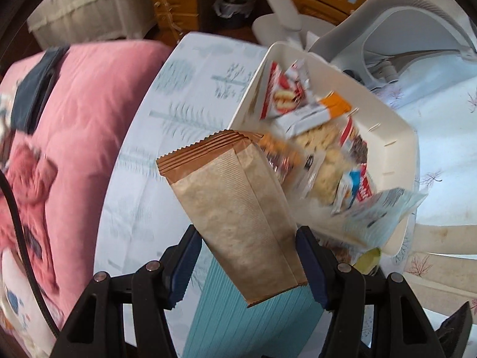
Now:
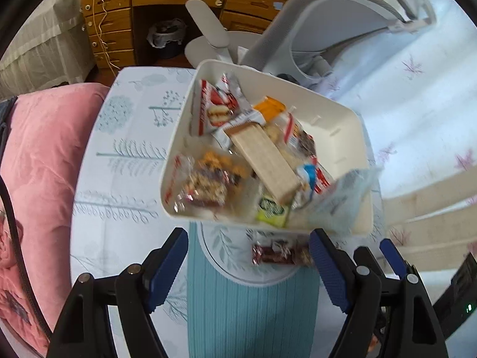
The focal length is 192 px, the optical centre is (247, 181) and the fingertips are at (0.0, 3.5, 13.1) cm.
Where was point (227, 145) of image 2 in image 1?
[289, 133]
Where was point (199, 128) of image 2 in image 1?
[263, 109]
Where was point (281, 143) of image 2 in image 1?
[336, 144]
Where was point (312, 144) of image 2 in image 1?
[364, 151]
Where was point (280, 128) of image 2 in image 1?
[339, 128]
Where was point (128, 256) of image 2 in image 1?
[161, 218]
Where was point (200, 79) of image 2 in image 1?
[271, 60]
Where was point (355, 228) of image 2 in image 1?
[385, 247]
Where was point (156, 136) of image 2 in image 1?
[215, 107]
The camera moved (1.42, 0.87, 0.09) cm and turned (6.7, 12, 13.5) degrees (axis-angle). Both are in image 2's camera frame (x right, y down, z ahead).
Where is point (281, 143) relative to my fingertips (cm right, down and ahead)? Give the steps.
Match in image 1: (336, 144)
Lens distortion: too large to triangulate
Depth by eye ~ 29.1 cm
Right of the camera ~ 5.4 cm
Down from the camera ~ -5.8 cm
From the fingertips = (right, down, depth) - fingertips = (5.4, -5.8, 29.1) - (0.0, 3.5, 13.1) = (5.4, -9.3, 16.0) cm
Between the fingers? no
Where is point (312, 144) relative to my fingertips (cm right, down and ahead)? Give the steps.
Match in image 1: (364, 151)
Lens distortion: too large to triangulate
Depth by eye ~ 34.0 cm
Right of the camera ~ 12.2 cm
Down from the camera ~ -6.8 cm
From the fingertips = (right, down, depth) - fingertips = (12.2, -6.8, 34.0) - (0.0, 3.5, 13.1) = (12.2, -10.3, 20.9) cm
Between the fingers? no
